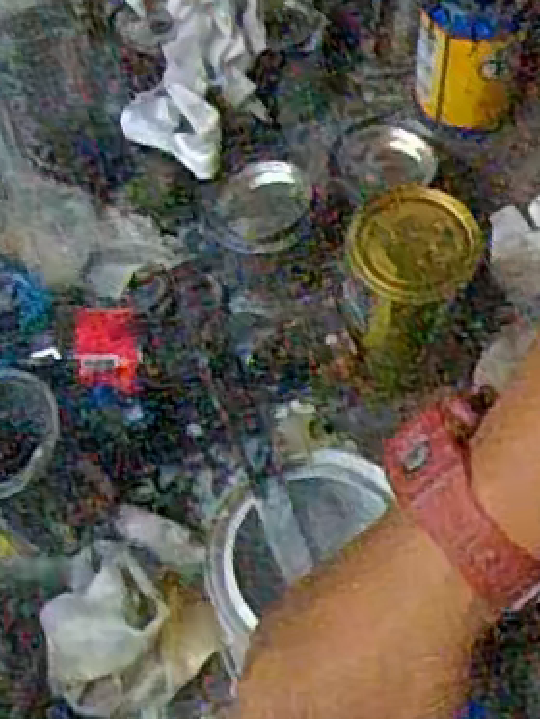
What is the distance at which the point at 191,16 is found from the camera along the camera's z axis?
2.341ft

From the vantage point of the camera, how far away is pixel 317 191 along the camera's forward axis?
28.06 inches

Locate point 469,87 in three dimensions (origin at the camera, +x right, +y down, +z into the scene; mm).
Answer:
(136, -185, 753)

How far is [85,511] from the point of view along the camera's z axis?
658mm

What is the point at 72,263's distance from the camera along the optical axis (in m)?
0.755

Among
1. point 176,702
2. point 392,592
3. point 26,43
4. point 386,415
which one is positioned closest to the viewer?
point 392,592

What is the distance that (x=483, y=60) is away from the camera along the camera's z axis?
73.6 centimetres

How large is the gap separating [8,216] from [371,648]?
462 mm

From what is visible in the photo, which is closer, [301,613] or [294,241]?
[301,613]

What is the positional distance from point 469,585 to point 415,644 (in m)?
0.030

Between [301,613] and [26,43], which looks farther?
[26,43]

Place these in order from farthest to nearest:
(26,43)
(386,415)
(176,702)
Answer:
(26,43), (386,415), (176,702)

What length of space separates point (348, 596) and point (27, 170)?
1.509ft

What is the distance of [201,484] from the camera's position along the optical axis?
0.679m

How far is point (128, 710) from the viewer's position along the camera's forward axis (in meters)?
0.635

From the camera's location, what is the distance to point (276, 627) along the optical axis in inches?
17.37

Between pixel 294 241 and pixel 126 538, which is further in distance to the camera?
pixel 294 241

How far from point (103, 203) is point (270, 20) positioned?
168mm

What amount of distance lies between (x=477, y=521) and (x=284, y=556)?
195 mm

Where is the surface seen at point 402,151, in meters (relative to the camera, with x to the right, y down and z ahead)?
(0.086, -0.136, 0.725)

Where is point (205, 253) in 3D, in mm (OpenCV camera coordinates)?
(-42, -69, 734)

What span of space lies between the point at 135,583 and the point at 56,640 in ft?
0.163

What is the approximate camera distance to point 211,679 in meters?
0.635
